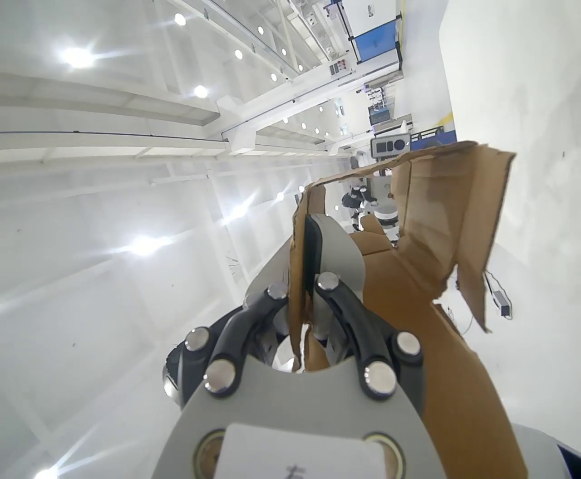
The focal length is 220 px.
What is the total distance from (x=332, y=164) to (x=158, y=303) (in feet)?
20.941

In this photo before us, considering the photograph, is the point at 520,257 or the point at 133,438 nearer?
the point at 520,257

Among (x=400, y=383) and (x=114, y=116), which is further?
(x=114, y=116)

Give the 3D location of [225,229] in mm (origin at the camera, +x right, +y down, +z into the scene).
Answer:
(-1396, 53, 4265)

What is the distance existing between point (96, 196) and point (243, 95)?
340.0 cm

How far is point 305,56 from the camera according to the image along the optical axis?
19.963 ft

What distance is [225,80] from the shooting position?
13.862 feet

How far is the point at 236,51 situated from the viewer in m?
4.409

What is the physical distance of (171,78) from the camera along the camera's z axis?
3.284 meters

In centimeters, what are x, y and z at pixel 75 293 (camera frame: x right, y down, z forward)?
(-272.9, 82.1, 242.6)

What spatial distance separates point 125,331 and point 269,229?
3253mm

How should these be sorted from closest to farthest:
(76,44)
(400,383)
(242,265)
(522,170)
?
(400,383), (522,170), (76,44), (242,265)

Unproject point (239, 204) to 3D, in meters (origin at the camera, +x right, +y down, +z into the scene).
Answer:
(-1.202, -0.487, 4.643)

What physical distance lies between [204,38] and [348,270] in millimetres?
5421

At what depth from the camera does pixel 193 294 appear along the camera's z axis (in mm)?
3571

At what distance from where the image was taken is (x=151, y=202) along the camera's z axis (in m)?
3.317

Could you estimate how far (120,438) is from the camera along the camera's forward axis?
2.405 meters

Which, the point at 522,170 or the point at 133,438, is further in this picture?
the point at 133,438

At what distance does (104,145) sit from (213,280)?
100.52 inches

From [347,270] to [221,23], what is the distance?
549.7 cm

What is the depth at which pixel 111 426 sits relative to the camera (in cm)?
237.5

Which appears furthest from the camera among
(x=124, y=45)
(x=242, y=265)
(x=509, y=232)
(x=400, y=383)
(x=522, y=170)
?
(x=242, y=265)

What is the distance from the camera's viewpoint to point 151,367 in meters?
2.896
